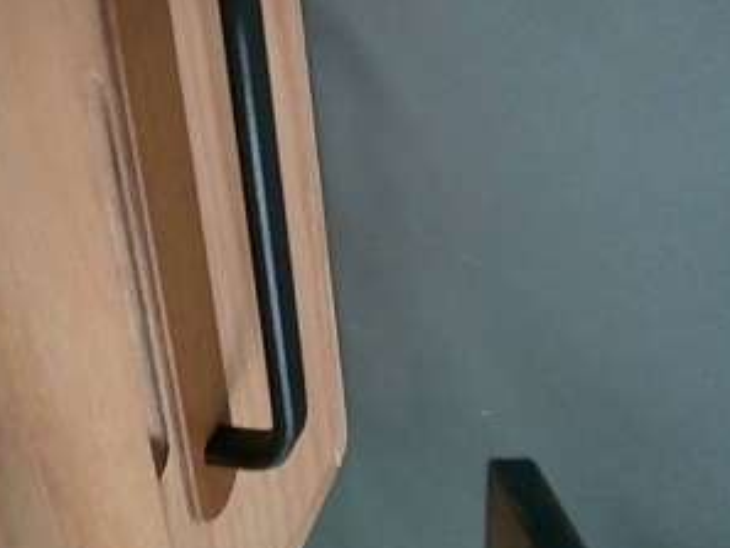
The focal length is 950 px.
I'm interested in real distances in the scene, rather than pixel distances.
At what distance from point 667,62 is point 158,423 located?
21.3 centimetres

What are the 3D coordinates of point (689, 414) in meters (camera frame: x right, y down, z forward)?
(0.127, 0.054, 0.399)

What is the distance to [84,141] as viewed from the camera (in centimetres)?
21.2

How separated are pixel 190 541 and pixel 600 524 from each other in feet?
0.721

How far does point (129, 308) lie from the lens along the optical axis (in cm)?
23.8

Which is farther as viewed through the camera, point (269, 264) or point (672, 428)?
point (672, 428)

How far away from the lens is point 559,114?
0.355m

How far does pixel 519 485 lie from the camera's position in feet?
0.442

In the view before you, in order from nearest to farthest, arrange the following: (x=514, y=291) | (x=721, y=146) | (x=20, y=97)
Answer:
(x=20, y=97)
(x=721, y=146)
(x=514, y=291)

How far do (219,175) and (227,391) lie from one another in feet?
0.217

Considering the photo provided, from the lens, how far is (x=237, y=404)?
0.997ft

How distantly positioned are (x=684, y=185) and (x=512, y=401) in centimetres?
12.0

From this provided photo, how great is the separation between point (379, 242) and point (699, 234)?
0.122m

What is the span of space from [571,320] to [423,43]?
12.7 cm

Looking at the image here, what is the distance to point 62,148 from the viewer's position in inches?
7.99

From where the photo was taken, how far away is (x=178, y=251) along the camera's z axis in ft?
0.837

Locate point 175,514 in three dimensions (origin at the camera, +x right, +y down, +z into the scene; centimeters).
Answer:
(-5.3, 6.7, 26.9)

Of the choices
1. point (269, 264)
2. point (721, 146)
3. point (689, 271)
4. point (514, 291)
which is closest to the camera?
point (269, 264)

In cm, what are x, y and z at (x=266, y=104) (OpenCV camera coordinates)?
(-2.5, -4.4, 24.0)

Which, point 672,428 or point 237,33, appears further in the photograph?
point 672,428

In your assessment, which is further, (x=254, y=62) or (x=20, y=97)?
(x=254, y=62)

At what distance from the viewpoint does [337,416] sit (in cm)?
43.5

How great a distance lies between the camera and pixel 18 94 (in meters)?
0.187
